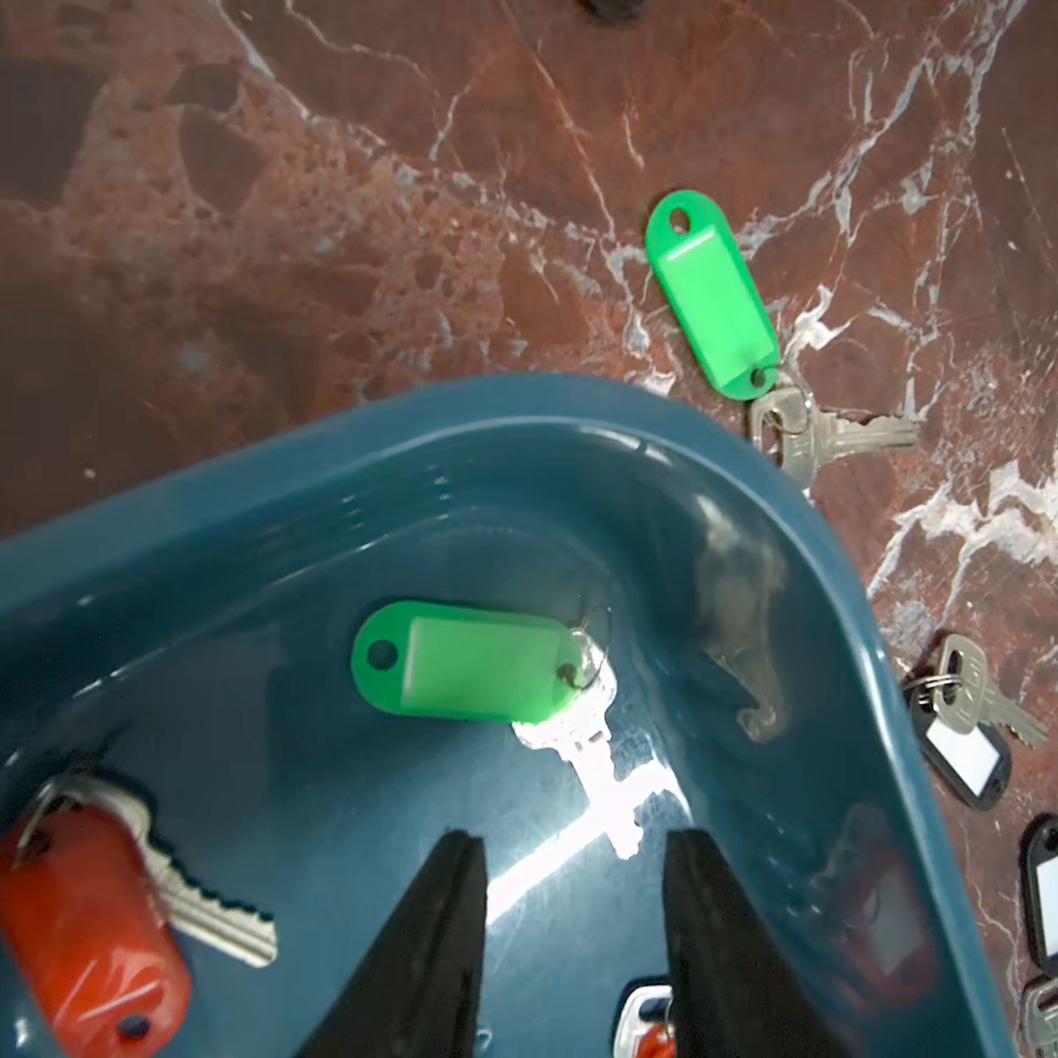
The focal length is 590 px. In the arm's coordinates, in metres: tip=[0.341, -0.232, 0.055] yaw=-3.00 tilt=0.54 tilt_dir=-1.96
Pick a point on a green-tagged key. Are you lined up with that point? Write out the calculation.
Green-tagged key: at (465, 660)
Spot straight below the gripper: (524, 764)
Error right in the image ≈ -0.014 m
Error up in the image ≈ 0.024 m
Image right, in the arm's axes = (cos(yaw), sin(yaw)) = (cos(-3.00), sin(-3.00)) = (-0.990, -0.141)
Image up, in the arm's axes = (-sin(yaw), cos(yaw)) = (0.141, -0.990)
Move = error right × image right + error up × image up = -0.014 × (-0.990, -0.141) + 0.024 × (0.141, -0.990) = (0.017, -0.022) m
New position = tip + move = (0.341, -0.232) + (0.017, -0.022) = (0.358, -0.254) m
Distance to move = √(0.017² + (-0.022)²) = 0.028 m
Lined up (within 0.02 m)? 0.028 ≥ 0.02, so no
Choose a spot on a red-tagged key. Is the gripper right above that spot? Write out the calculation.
Red-tagged key: at (85, 915)
Spot straight below the gripper: (524, 764)
Error right in the image ≈ -0.082 m
Error up in the image ≈ -0.015 m
Image right, in the arm's axes = (cos(yaw), sin(yaw)) = (cos(-3.00), sin(-3.00)) = (-0.990, -0.141)
Image up, in the arm's axes = (-sin(yaw), cos(yaw)) = (0.141, -0.990)
Move = error right × image right + error up × image up = -0.082 × (-0.990, -0.141) + (-0.015) × (0.141, -0.990) = (0.079, 0.026) m
New position = tip + move = (0.341, -0.232) + (0.079, 0.026) = (0.420, -0.206) m
Distance to move = √(0.079² + 0.026²) = 0.083 m
Lined up (within 0.02 m)? 0.083 ≥ 0.02, so no
